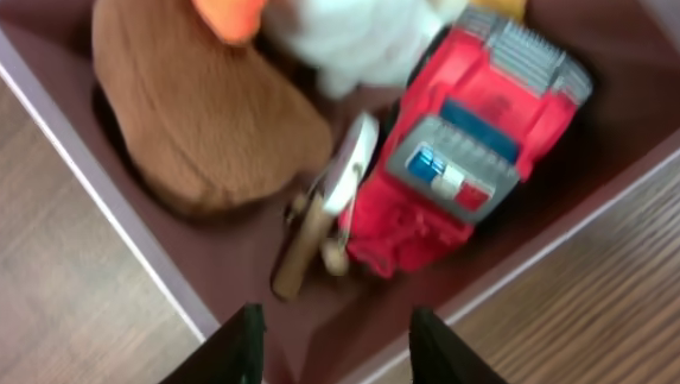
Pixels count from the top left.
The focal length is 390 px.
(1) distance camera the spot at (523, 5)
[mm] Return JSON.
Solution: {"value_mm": 170}
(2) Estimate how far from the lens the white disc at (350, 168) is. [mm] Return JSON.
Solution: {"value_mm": 164}
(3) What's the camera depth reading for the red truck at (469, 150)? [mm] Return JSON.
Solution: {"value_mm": 126}
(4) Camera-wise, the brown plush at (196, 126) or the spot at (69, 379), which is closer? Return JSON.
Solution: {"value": "brown plush at (196, 126)"}
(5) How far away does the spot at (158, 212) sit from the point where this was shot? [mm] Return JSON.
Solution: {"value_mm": 151}
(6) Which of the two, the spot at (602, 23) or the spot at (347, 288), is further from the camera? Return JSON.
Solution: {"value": "spot at (347, 288)"}
